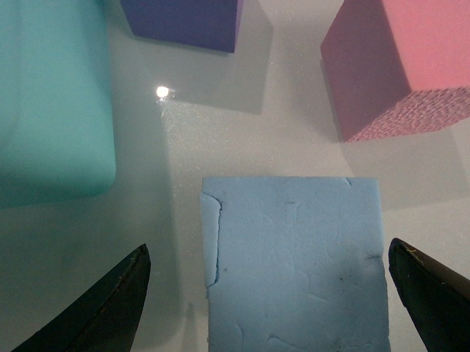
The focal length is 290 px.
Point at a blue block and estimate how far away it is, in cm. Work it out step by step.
Position in the image: (296, 284)
Opposite edges: (205, 264), (382, 264)
Size in the image = 382 - 205 = 177 px
Actual size: about 5.5 cm
Distance from the camera = focal length * actual size / size in the image = 290 * 5.5 / 177 = 9.0 cm
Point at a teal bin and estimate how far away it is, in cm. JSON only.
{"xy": [57, 139], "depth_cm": 8.6}
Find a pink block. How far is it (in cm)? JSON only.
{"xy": [395, 55], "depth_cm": 11.1}
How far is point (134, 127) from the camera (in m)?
0.16
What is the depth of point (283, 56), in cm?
17.9
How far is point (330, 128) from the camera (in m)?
0.17
